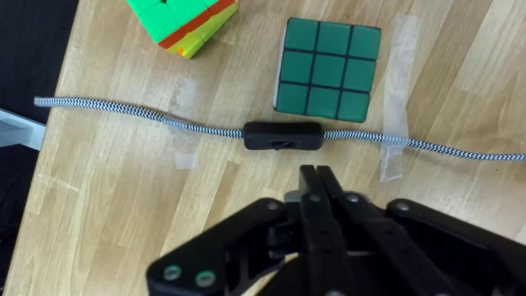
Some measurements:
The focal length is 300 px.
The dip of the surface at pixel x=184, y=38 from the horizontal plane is 89 degrees.
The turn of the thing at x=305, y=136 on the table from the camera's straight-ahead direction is 89 degrees.
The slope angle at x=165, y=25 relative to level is 3 degrees.
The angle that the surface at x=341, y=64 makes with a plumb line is 88 degrees.
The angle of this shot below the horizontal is 80 degrees.
